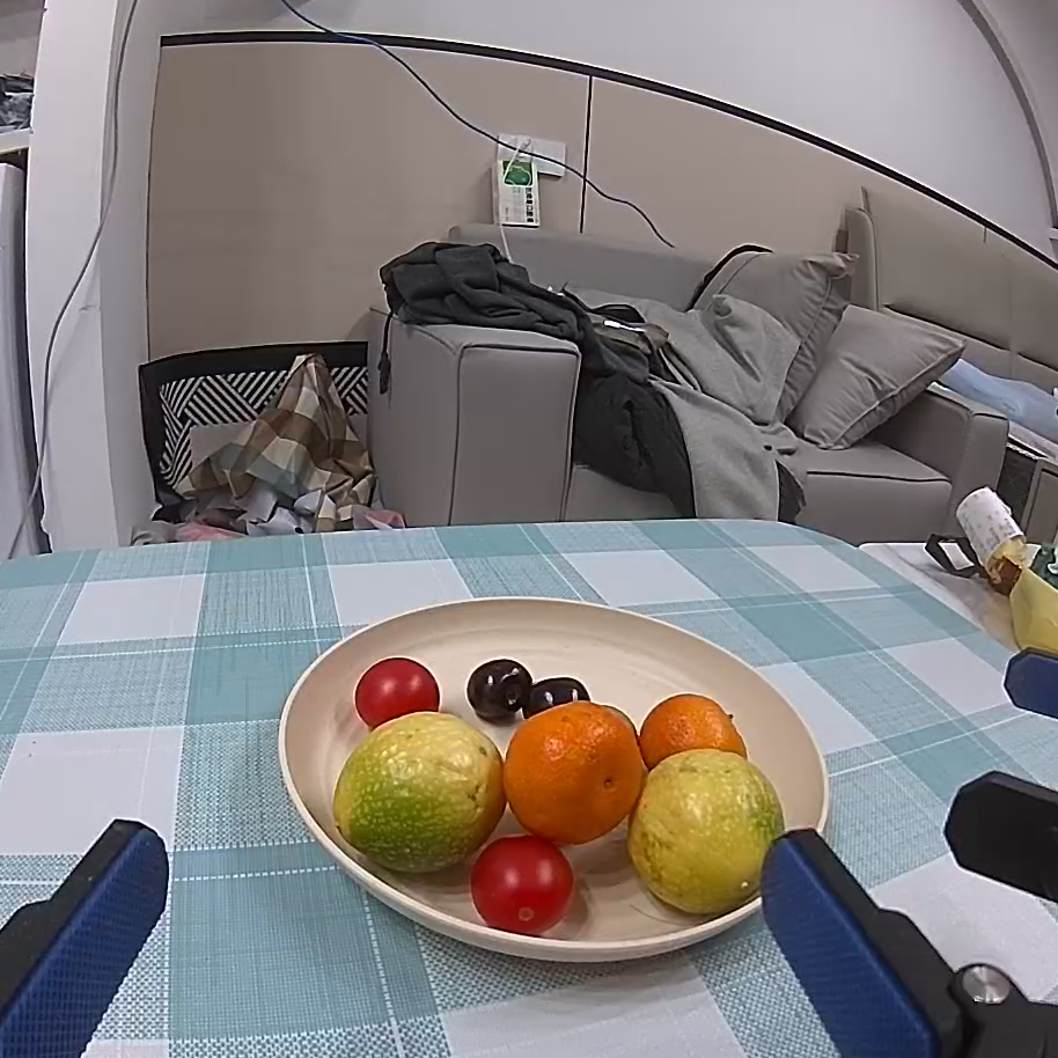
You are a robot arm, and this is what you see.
> relative to the camera, is the cream plate seen at (632, 661) farther or closer than the yellow bag seen at (1050, 624)?
(A) closer
(B) farther
(A) closer
> Relative to the yellow bag seen at (1050, 624), tell me if the cream plate seen at (632, 661) is right or left in the image.
(A) left
(B) right
(A) left
> To end up at the smaller orange seen at (690, 724), should the yellow bag seen at (1050, 624) be nudged left or right?
(A) left
(B) right
(A) left
> The large orange seen at (574, 771) is where the yellow bag seen at (1050, 624) has to end up. Which way does it move, left or right?
(A) left
(B) right
(A) left
